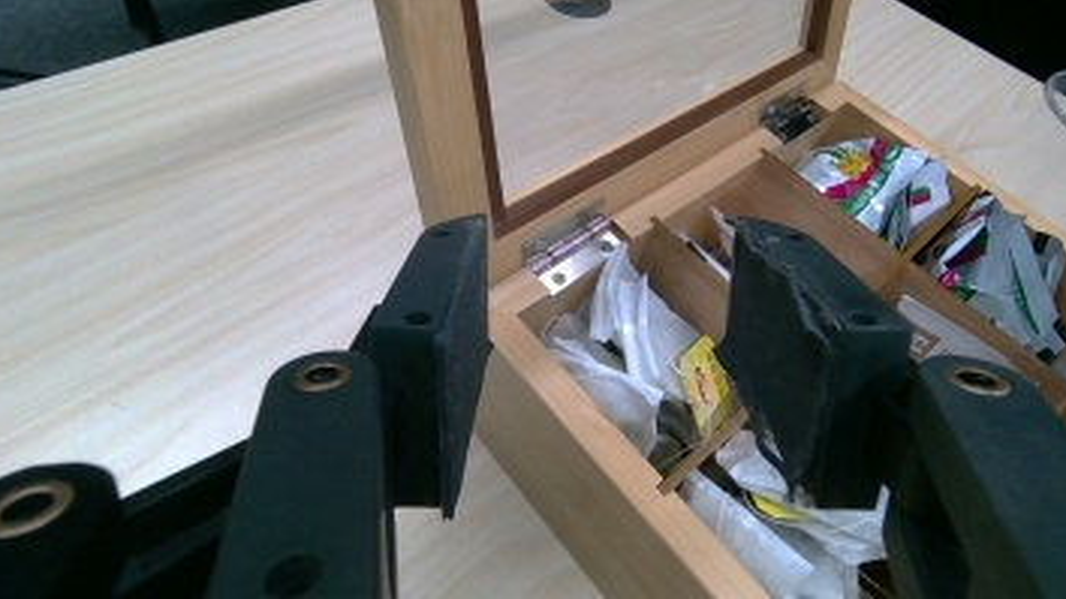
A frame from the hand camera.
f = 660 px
How wide is the hinge at (576, 245), so I know how far to open the claw? 0.020 metres
How far does the yellow tag at (709, 392) lie from the point of view of this shot? 0.219 metres
Estimate how far from the lens the lid at (597, 43) is. 0.215 metres
Determine the distance from the lid at (597, 43) to the yellow tag at (709, 392). 0.122 metres
